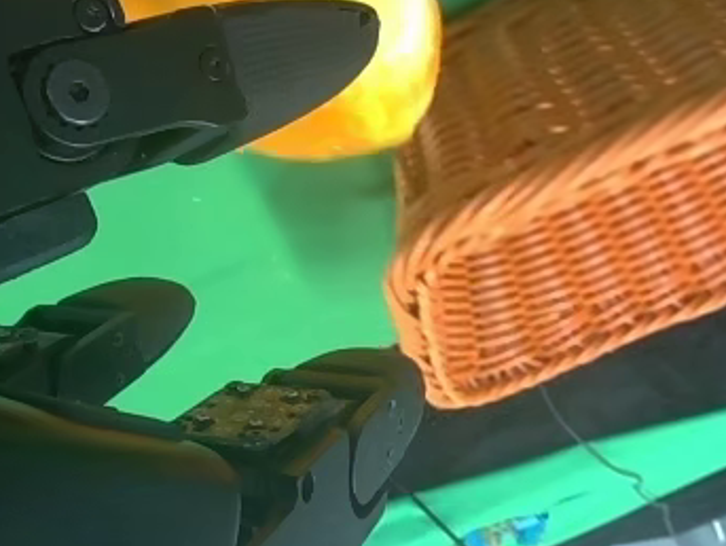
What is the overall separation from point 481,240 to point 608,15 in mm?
84

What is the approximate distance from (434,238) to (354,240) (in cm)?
15.6

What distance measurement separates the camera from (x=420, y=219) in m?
0.241

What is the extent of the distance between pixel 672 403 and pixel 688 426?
3.0cm

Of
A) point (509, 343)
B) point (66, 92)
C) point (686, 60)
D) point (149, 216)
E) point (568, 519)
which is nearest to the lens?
point (66, 92)

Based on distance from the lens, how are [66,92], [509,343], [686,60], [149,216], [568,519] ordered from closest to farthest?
[66,92] → [686,60] → [149,216] → [509,343] → [568,519]

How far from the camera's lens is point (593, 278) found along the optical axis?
0.385 metres

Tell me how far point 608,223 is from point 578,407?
1.533ft

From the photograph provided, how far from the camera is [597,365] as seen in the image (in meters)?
0.830

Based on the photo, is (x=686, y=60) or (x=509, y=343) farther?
(x=509, y=343)

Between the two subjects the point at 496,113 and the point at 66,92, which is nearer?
the point at 66,92

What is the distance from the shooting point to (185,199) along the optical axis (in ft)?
1.002

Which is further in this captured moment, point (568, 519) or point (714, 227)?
point (568, 519)

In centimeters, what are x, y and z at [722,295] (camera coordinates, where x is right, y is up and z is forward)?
(15.5, -0.9, 38.1)

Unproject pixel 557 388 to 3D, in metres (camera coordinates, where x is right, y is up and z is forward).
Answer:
(0.184, -0.111, 0.827)

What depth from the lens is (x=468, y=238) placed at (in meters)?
0.232

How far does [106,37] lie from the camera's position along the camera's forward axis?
81 mm

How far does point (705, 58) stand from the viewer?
23.0 centimetres

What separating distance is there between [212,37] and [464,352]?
0.963 feet

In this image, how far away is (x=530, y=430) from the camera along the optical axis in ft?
2.693

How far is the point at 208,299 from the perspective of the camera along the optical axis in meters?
0.380

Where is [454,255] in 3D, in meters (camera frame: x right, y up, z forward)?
(0.025, 0.005, 0.236)

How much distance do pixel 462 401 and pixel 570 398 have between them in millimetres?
483
